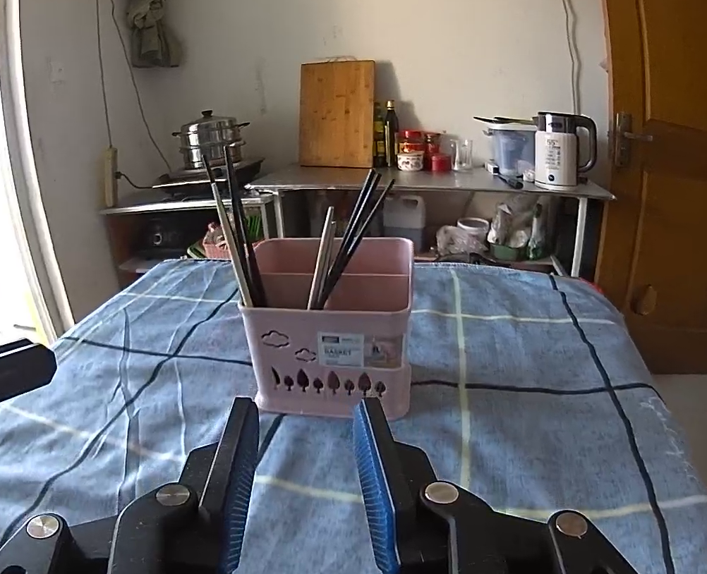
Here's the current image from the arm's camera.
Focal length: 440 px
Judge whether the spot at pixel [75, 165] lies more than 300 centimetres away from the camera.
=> no
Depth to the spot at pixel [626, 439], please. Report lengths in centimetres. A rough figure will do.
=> 32
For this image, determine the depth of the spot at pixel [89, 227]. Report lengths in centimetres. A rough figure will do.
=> 146
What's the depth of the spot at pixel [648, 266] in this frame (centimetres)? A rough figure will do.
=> 134
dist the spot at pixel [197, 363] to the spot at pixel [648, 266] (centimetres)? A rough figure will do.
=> 155
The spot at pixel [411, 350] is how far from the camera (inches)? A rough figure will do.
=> 19
